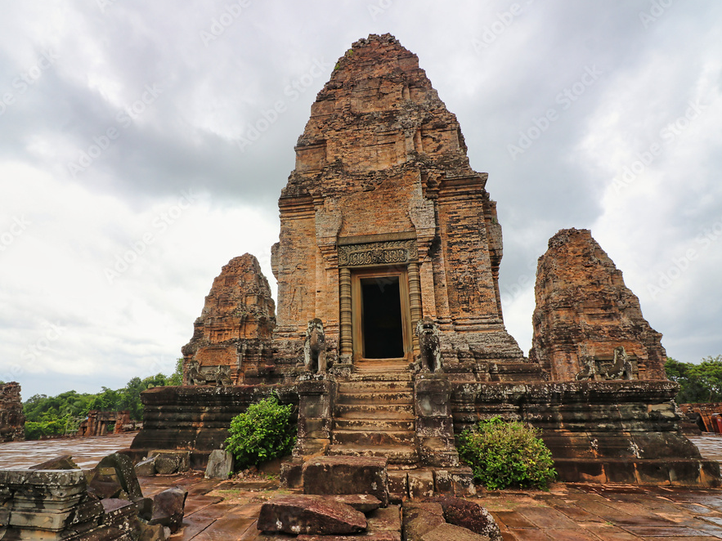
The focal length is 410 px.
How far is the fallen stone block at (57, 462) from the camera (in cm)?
315.2
